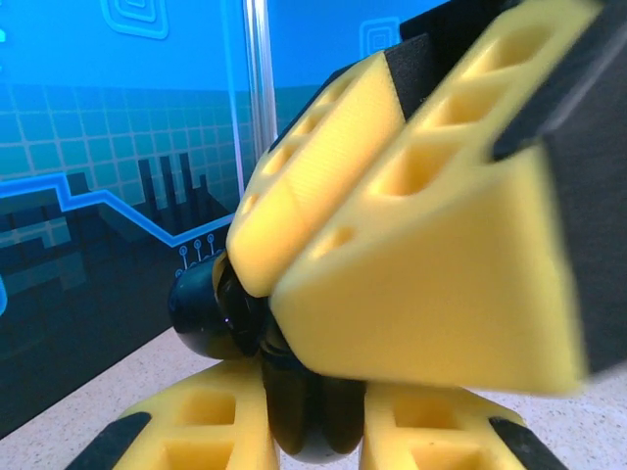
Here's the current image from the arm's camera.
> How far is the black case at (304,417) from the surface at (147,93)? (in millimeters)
That's roughly 641 mm.
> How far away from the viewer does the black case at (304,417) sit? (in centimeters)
It's about 6.7 cm away.
